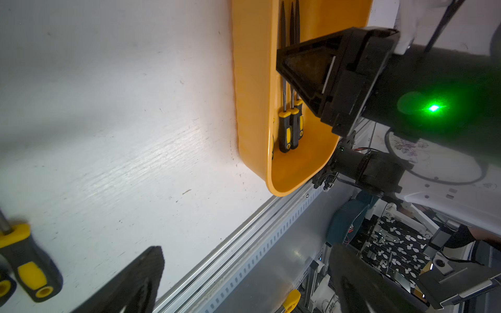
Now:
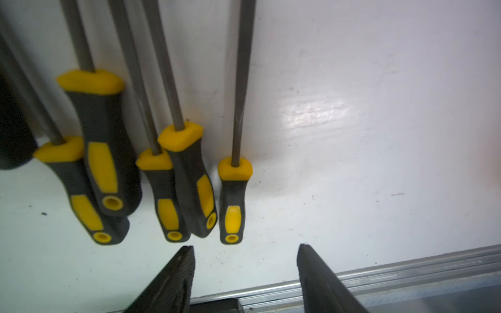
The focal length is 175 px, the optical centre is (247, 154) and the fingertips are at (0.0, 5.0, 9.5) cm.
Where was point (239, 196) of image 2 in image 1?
[26, 253]
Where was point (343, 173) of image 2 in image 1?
[131, 196]
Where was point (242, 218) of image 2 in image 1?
[45, 269]
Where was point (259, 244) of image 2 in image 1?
[100, 281]
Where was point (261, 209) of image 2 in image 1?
[77, 252]
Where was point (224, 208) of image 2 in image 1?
[16, 271]
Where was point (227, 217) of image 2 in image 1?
[23, 276]
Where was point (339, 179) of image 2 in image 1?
[132, 201]
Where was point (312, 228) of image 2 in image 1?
[142, 242]
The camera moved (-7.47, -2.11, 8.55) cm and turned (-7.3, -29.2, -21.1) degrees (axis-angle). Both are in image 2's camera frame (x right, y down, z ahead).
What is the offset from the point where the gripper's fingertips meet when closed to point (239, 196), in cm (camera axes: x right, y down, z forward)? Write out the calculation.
In image 1: (26, 253)
Lens distortion: small
With the camera's turn undone = (26, 253) rotated by (7.3, 29.2, 21.1) degrees = (168, 157)
Disparity in x = 168 - 239 = -71 px
Pixels from centre = 168 - 247 = -79 px
Depth = (focal length * move right - pixels from centre * move ahead) / disparity = (175 * (-7.47) - (-79) * 8.55) / (-71) = (-1307.25 - (-675.45)) / (-71) = -631.8 / (-71) = 8.9 cm
Right of the camera = (x - centre x) * depth / focal length = (239 - 247) * 8.9 / 175 = -0.4 cm
Down from the camera = (y - centre y) * depth / focal length = (196 - 154) * 8.9 / 175 = 2.1 cm
Offset = (right, down, depth) - fingertips = (-0.4, 2.1, 8.9) - (0.0, 5.0, 9.5) = (-0.4, -2.9, -0.6) cm
Would closing now pinch that exact spot? no
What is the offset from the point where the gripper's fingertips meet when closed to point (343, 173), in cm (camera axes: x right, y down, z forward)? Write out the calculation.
In image 1: (131, 196)
Lens distortion: small
With the camera's turn undone = (131, 196) rotated by (7.3, 29.2, 21.1) degrees = (231, 146)
Disparity in x = 231 - 343 = -112 px
Pixels from centre = 231 - 247 = -16 px
Depth = (focal length * move right - pixels from centre * move ahead) / disparity = (175 * (-7.47) - (-16) * 8.55) / (-112) = (-1307.25 - (-136.8)) / (-112) = -1170.45 / (-112) = 10.5 cm
Right of the camera = (x - centre x) * depth / focal length = (343 - 247) * 10.5 / 175 = 5.8 cm
Down from the camera = (y - centre y) * depth / focal length = (173 - 154) * 10.5 / 175 = 1.1 cm
Offset = (right, down, depth) - fingertips = (5.8, 1.1, 10.5) - (0.0, 5.0, 9.5) = (5.8, -3.9, 1.0) cm
Would closing now pinch that exact spot? no
